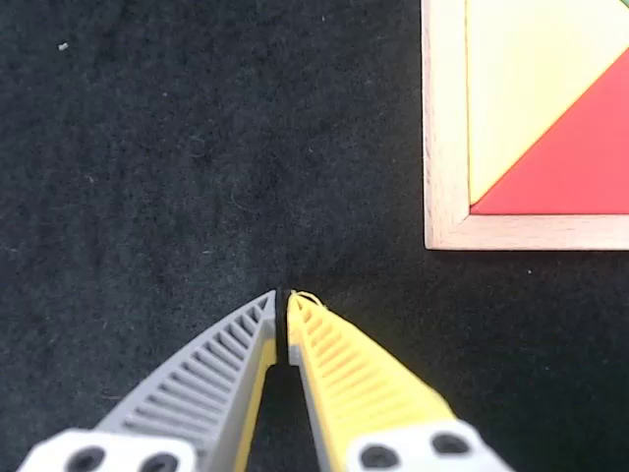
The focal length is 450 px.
the spot at (53, 109) depth from viewpoint = 0.131 m
the spot at (618, 104) distance from lens = 0.122 m
real distance the spot at (499, 75) to the spot at (156, 263) = 0.110 m
more distant of the spot at (499, 75) / the spot at (237, 389) = the spot at (499, 75)
the spot at (66, 292) z-depth = 0.130 m
